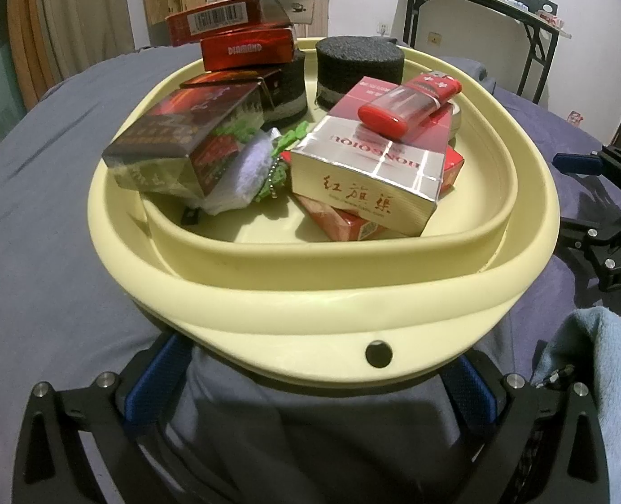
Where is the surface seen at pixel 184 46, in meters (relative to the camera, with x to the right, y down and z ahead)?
(-0.193, -0.313, 0.299)

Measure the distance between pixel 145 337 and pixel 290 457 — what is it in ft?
0.229

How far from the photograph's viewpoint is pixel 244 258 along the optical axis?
7.4 centimetres

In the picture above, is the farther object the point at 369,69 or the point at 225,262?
the point at 369,69

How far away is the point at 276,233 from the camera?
116 mm

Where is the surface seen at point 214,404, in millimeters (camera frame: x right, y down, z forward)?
(-32, 51, 77)

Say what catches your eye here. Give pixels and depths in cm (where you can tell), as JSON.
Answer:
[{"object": "cream basin", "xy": [326, 301], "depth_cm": 5.8}, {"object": "red lighter", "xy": [408, 102]}]

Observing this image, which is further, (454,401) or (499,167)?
(499,167)

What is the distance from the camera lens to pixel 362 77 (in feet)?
0.436

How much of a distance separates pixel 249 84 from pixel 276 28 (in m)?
0.036

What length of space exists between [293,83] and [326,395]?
145mm

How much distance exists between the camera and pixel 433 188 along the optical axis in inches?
3.05

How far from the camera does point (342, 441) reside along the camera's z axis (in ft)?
0.239

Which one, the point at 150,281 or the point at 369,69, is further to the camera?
the point at 369,69

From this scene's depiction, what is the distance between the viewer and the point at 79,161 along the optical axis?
154 mm

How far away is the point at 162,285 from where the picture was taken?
6.2 cm

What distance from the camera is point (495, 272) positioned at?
0.062 meters

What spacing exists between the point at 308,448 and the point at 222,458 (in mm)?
28
